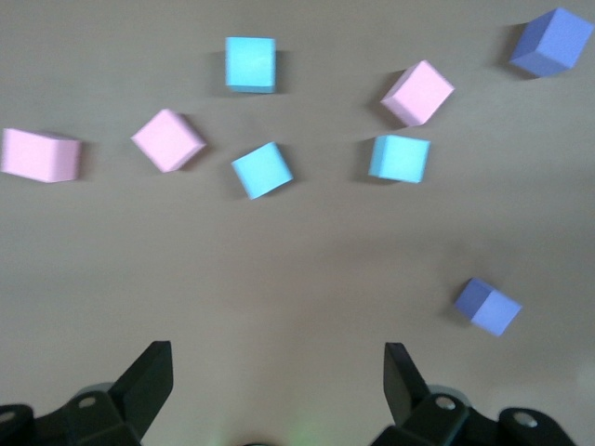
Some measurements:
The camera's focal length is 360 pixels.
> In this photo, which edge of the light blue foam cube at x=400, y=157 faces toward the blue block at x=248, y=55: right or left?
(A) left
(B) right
(A) left
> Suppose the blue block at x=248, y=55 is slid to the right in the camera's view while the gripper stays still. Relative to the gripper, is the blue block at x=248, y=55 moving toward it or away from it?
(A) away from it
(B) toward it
(B) toward it
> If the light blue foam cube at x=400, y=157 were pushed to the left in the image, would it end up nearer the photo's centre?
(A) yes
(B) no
(A) yes
